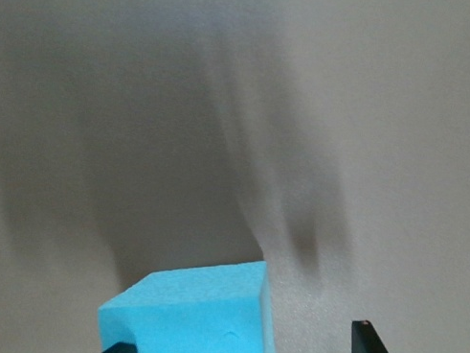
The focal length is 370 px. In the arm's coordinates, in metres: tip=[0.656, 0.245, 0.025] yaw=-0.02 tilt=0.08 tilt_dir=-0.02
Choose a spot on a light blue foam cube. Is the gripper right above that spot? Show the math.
Light blue foam cube: pixel (195, 344)
Going straight down, the gripper lands at: (244, 326)
Gap right in the picture ≈ -0.017 m
Gap up in the picture ≈ 0.010 m, ignoring height (the point only appears below the landing spot because of the viewpoint)
Picture right, in the arm's axes = (cos(yaw), sin(yaw)) = (cos(-0.02), sin(-0.02)) = (1.000, -0.020)
Picture up, in the arm's axes = (-sin(yaw), cos(yaw)) = (0.020, 1.000)
Move = gap right · picture right + gap up · picture up = -0.017 · (1.000, -0.020) + 0.010 · (0.020, 1.000) = (-0.017, 0.010) m
New position = tip + move = (0.656, 0.245) + (-0.017, 0.010) = (0.639, 0.255) m
Length of the move = √((-0.017)² + 0.010²) = 0.01972 m
Lined up (within 0.02 m)? 0.01972 < 0.02, so yes
